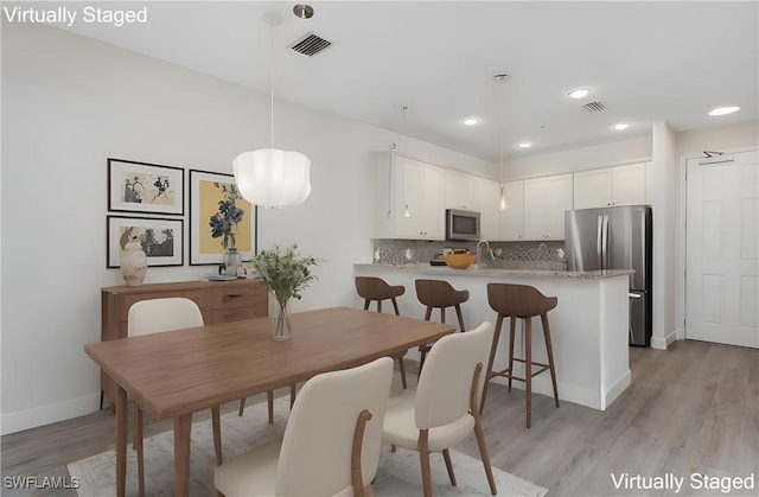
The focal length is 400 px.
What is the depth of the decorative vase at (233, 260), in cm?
339.3
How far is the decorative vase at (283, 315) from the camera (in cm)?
195.2
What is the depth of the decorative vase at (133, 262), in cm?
282.0
